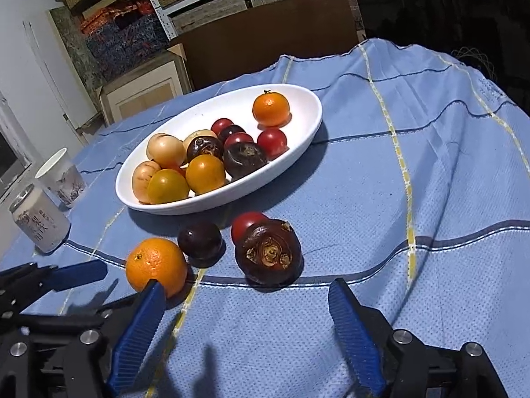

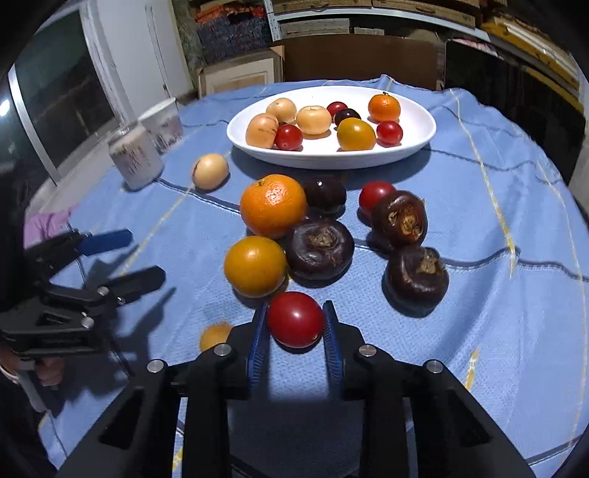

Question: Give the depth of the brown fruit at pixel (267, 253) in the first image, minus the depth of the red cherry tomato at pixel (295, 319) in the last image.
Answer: 2.2in

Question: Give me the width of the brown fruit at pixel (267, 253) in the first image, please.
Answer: 1.6in

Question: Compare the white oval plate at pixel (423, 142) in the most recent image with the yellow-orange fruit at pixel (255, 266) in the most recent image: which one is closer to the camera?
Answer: the yellow-orange fruit

